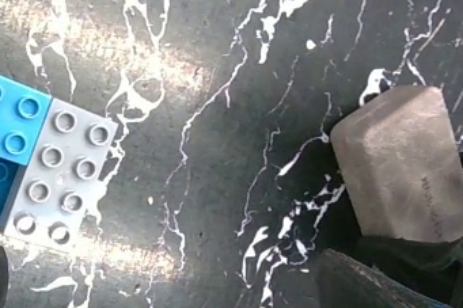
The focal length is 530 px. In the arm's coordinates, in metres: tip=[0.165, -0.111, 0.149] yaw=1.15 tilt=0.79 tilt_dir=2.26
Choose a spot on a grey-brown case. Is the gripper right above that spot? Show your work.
Grey-brown case: at (406, 179)
Going straight down, the gripper lands at: (74, 203)
Error right in the image ≈ 0.204 m
Error up in the image ≈ -0.002 m
Image right, in the arm's axes = (cos(yaw), sin(yaw)) = (cos(1.15), sin(1.15)) = (0.408, 0.913)
Image up, in the arm's axes = (-sin(yaw), cos(yaw)) = (-0.913, 0.408)
Move = error right × image right + error up × image up = 0.204 × (0.408, 0.913) + (-0.002) × (-0.913, 0.408) = (0.085, 0.185) m
Target = tip + move = (0.165, -0.111) + (0.085, 0.185) = (0.250, 0.074) m
Distance to move = √(0.085² + 0.185²) = 0.204 m
Lined up (within 0.02 m)? 0.204 ≥ 0.02, so no
